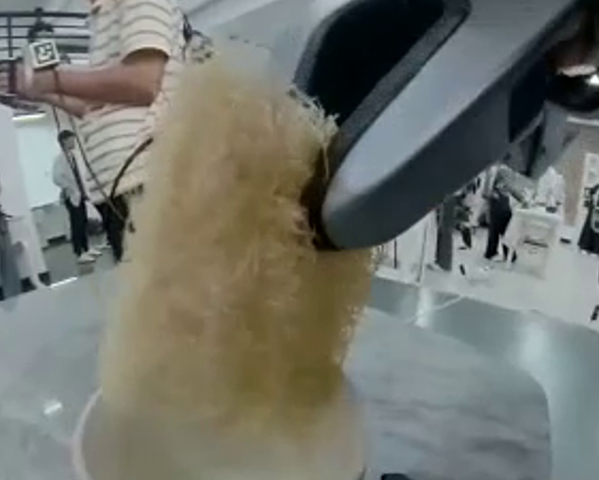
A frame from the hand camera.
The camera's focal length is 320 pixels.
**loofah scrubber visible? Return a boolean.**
True

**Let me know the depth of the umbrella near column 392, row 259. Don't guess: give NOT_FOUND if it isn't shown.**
NOT_FOUND

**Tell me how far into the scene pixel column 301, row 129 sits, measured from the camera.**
0.087 metres

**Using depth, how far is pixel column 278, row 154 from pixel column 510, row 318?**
2.859 metres

